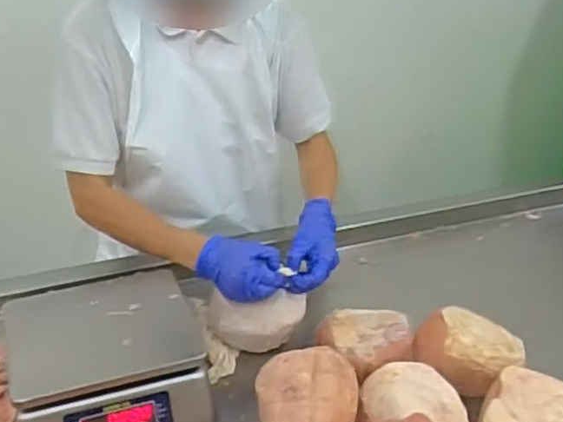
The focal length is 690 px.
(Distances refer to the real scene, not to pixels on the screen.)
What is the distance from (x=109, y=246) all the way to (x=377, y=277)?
446 mm

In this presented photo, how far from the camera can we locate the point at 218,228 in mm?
1102

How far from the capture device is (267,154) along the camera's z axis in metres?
1.095

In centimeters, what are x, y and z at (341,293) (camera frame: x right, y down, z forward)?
(9.9, 13.5, 112.9)

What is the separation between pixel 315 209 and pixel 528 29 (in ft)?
3.391

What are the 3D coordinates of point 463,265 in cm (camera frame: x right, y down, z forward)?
(31.6, 9.5, 120.8)

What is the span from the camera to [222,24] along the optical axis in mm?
998

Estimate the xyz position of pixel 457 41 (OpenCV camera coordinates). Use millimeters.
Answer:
(456, -438, 1844)

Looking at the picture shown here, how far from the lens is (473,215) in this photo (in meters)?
1.293

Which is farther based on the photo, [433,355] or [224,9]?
[224,9]

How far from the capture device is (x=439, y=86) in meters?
1.890

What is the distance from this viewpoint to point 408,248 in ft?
3.976

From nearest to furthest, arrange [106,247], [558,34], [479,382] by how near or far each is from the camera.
[479,382] < [106,247] < [558,34]

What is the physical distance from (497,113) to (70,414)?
55.79 inches

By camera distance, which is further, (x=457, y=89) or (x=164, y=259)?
(x=457, y=89)

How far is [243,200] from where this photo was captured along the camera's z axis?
1114 mm

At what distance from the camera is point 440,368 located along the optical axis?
2.875ft

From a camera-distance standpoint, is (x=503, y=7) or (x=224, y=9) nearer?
(x=224, y=9)

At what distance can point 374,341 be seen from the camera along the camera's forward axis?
0.887 meters

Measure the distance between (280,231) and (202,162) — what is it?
196 mm

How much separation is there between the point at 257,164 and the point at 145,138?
0.607 feet

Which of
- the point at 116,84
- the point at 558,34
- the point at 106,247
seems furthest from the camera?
the point at 558,34

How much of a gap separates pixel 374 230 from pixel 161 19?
1.728 ft
